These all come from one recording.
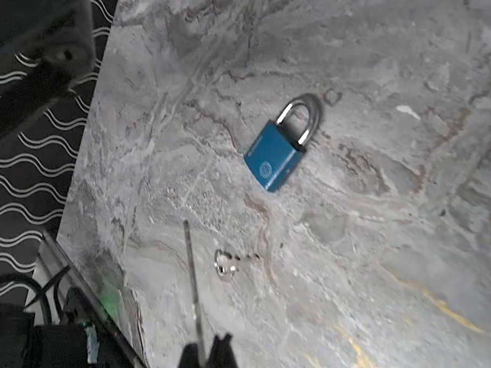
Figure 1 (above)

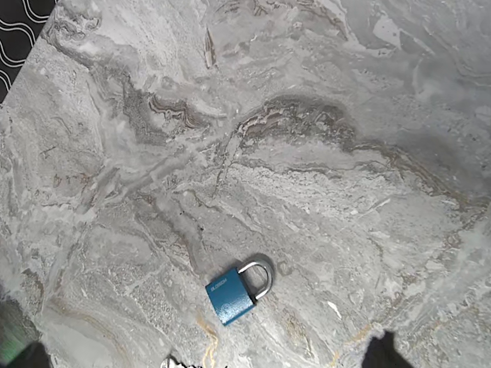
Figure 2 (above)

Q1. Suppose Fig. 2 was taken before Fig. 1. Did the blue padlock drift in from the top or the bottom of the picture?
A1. The bottom

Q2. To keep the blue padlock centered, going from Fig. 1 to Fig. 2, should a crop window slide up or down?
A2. Down

